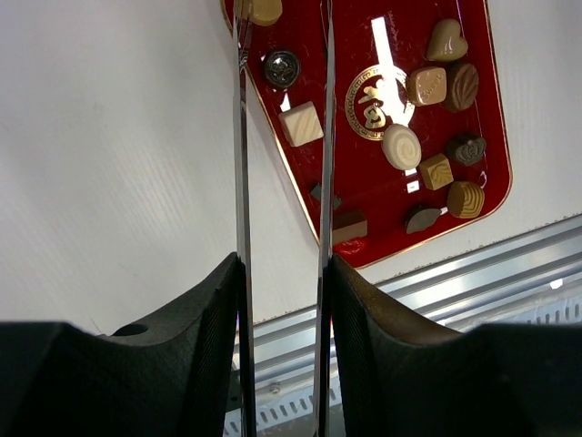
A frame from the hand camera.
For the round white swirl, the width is 1.1 inches.
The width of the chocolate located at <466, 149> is 1.0 inches.
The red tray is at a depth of 11.6 inches.
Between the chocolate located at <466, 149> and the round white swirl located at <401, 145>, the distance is 2.1 inches.
